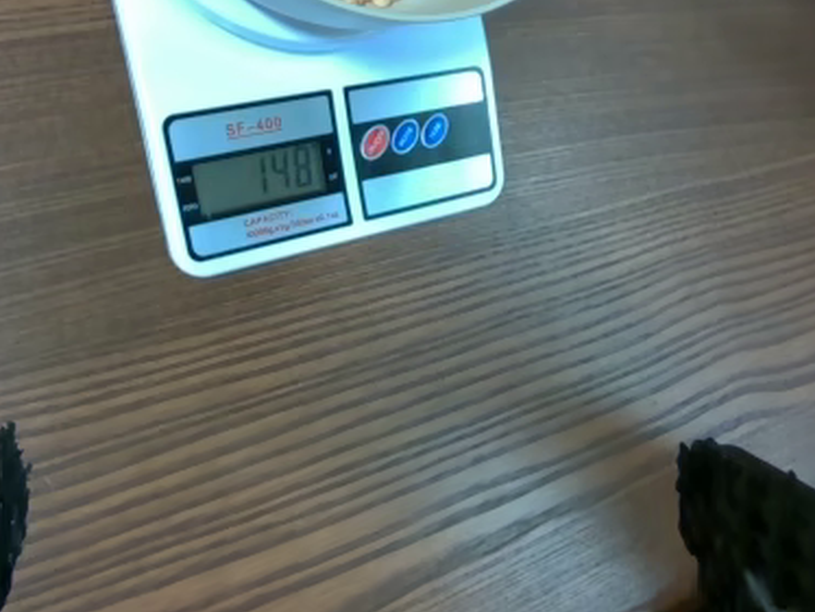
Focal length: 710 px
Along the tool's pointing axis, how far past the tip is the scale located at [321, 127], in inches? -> The scale located at [321, 127] is 7.9 in ahead.
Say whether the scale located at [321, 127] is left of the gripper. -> yes
